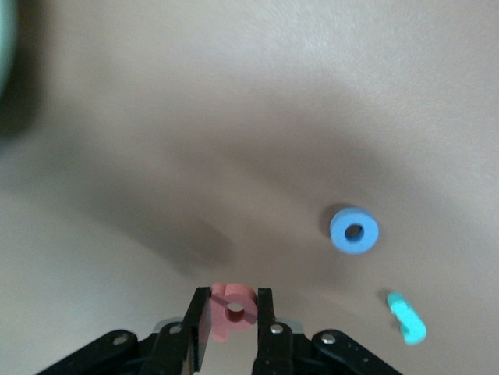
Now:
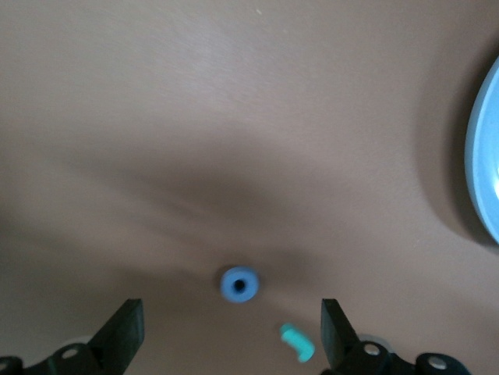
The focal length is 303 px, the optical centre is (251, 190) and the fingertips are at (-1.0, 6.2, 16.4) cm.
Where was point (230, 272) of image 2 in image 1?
[341, 214]
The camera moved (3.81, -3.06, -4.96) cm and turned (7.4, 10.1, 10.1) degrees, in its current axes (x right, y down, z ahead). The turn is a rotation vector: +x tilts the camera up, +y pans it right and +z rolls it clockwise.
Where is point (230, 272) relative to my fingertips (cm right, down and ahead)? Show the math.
Same point in image 1: (341, 214)
Lens distortion: small
Without the rotation = (341, 214) rotated by (-7.4, -10.1, -10.1) degrees = (292, 241)
Parallax in x = 292 - 230 = 62 px
Pixels from centre = 292 - 251 = 41 px
Depth = (focal length * move right - pixels from centre * move ahead) / parallax = (303 * 3.81 - 41 * (-4.96)) / 62 = (1154.43 - (-203.36)) / 62 = 1357.79 / 62 = 21.9 cm
Right of the camera = (x - centre x) * depth / focal length = (230 - 251) * 21.9 / 303 = -1.5 cm
Down from the camera = (y - centre y) * depth / focal length = (272 - 190) * 21.9 / 303 = 5.9 cm
From the fingertips = (right, down, depth) - fingertips = (-1.5, 5.9, 21.9) - (-1.0, 6.2, 16.4) = (-0.5, -0.3, 5.5) cm
Between the fingers? no
